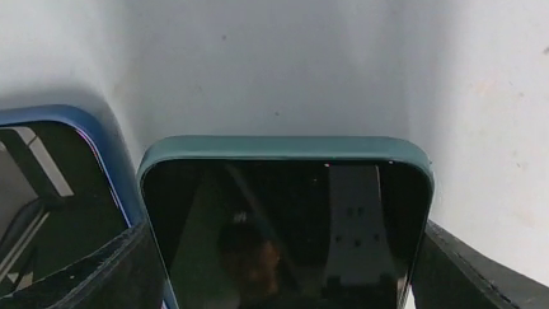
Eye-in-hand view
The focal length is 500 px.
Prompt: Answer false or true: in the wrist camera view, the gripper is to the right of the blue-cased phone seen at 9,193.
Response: true

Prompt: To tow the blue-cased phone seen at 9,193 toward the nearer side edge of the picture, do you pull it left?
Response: yes

